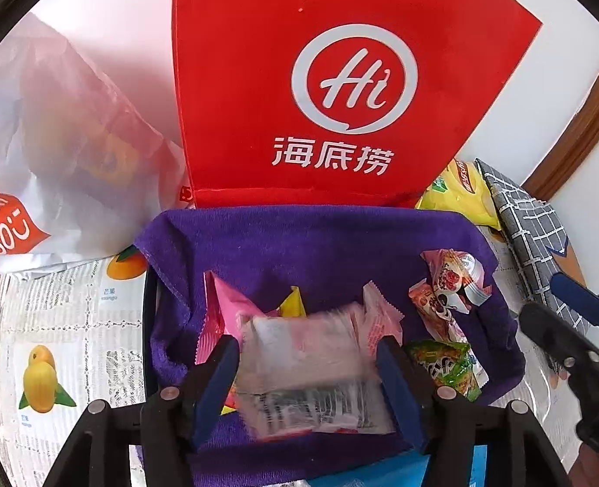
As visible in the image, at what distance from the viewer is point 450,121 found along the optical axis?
17.2 centimetres

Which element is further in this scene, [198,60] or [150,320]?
[150,320]

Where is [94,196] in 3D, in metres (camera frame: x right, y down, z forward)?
(-0.146, -0.038, 0.149)

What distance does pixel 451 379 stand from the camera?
154 millimetres

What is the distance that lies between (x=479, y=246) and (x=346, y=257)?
170 millimetres

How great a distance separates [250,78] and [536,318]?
201 millimetres

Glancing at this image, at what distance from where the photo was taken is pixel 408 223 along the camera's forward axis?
0.879 feet

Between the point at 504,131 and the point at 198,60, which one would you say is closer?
the point at 198,60

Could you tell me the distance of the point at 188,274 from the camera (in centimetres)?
21.0

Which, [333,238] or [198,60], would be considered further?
[333,238]

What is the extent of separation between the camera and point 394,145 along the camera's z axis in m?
0.19

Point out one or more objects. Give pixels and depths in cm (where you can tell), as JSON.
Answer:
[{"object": "purple cloth", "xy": [312, 247], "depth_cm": 25.0}, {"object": "blurred white packet", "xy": [312, 378]}]

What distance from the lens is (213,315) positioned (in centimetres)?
14.2

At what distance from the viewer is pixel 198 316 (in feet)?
0.65

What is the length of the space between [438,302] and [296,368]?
0.16m

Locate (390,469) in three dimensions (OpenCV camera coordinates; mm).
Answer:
(55, 136, 112)

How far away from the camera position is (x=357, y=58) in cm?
13.2

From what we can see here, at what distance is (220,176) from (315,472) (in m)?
0.22
